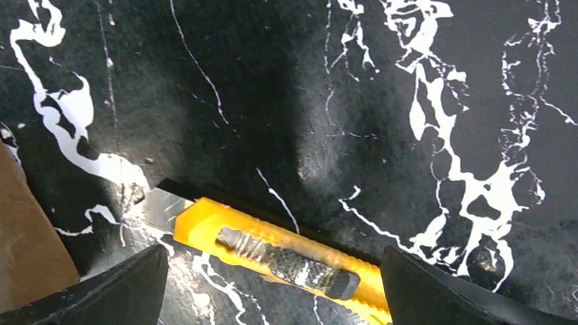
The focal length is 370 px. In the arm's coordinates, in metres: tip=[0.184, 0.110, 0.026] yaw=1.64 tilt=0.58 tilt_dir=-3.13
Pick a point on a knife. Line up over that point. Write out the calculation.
Knife: pixel (204, 224)
Spot straight below the gripper: (272, 245)
Gap right in the image ≈ -0.028 m
Gap up in the image ≈ 0.010 m
Image right, in the arm's axes = (cos(yaw), sin(yaw)) = (cos(1.64), sin(1.64)) = (-0.069, 0.998)
Image up, in the arm's axes = (-sin(yaw), cos(yaw)) = (-0.998, -0.069)
Move = gap right × image right + gap up × image up = -0.028 × (-0.069, 0.998) + 0.010 × (-0.998, -0.069) = (-0.008, -0.029) m
Goal = tip + move = (0.184, 0.110) + (-0.008, -0.029) = (0.176, 0.081) m
Length of the move = √((-0.008)² + (-0.029)²) = 0.030 m
Already lined up (within 0.02 m)? 0.030 ≥ 0.02, so no
